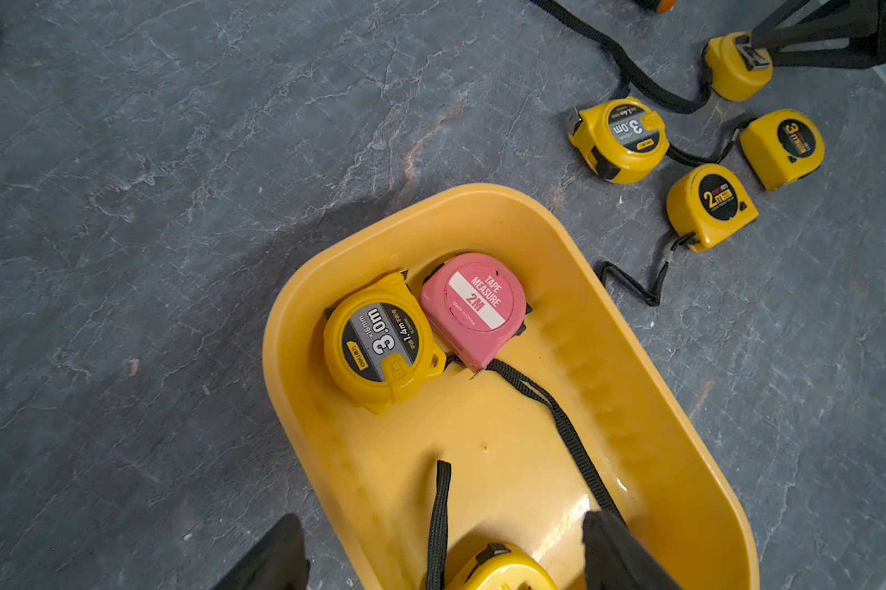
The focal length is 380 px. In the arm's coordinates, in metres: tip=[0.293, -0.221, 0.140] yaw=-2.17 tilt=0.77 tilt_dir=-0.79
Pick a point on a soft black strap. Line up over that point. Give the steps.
Soft black strap: at (671, 101)
Spot straight below the gripper: (398, 484)
Offset right in the image ≈ 0.226 m
Offset up in the image ≈ 0.286 m
Image right, in the arm's axes = (cos(yaw), sin(yaw)) = (cos(-2.17), sin(-2.17)) = (-0.564, -0.826)
Image up, in the arm's axes = (-sin(yaw), cos(yaw)) = (0.826, -0.564)
Move = offset right × image right + offset up × image up = 0.226 × (-0.564, -0.826) + 0.286 × (0.826, -0.564) = (0.109, -0.348) m
Goal = tip + move = (0.293, -0.221) + (0.109, -0.348) = (0.402, -0.569) m
Distance to move = √(0.109² + (-0.348)²) = 0.365 m
Lined up before the move (within 0.02 m)? 0.365 ≥ 0.02, so no
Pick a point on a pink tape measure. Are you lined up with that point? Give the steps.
Pink tape measure: at (474, 303)
Spot straight below the gripper: (398, 484)
Offset right in the image ≈ 0.040 m
Offset up in the image ≈ 0.096 m
Image right, in the arm's axes = (cos(yaw), sin(yaw)) = (cos(-2.17), sin(-2.17)) = (-0.564, -0.826)
Image up, in the arm's axes = (-sin(yaw), cos(yaw)) = (0.826, -0.564)
Move = offset right × image right + offset up × image up = 0.040 × (-0.564, -0.826) + 0.096 × (0.826, -0.564) = (0.057, -0.087) m
Goal = tip + move = (0.293, -0.221) + (0.057, -0.087) = (0.350, -0.308) m
Distance to move = √(0.057² + (-0.087)²) = 0.104 m
Lined up (within 0.02 m)? 0.104 ≥ 0.02, so no
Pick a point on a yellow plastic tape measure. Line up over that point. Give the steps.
Yellow plastic tape measure: at (380, 350)
Spot straight below the gripper: (398, 484)
Offset right in the image ≈ -0.014 m
Offset up in the image ≈ 0.065 m
Image right, in the arm's axes = (cos(yaw), sin(yaw)) = (cos(-2.17), sin(-2.17)) = (-0.564, -0.826)
Image up, in the arm's axes = (-sin(yaw), cos(yaw)) = (0.826, -0.564)
Move = offset right × image right + offset up × image up = -0.014 × (-0.564, -0.826) + 0.065 × (0.826, -0.564) = (0.062, -0.025) m
Goal = tip + move = (0.293, -0.221) + (0.062, -0.025) = (0.355, -0.246) m
Distance to move = √(0.062² + (-0.025)²) = 0.067 m
Lined up before the move (within 0.02 m)? 0.067 ≥ 0.02, so no
